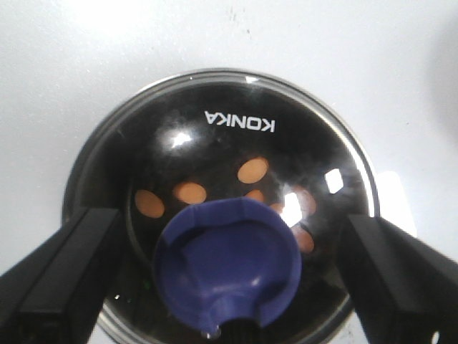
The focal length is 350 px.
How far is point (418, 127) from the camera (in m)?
0.287
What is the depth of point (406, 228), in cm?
28.9
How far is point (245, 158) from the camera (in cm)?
27.1
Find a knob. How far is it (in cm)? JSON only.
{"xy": [227, 261], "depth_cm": 14.7}
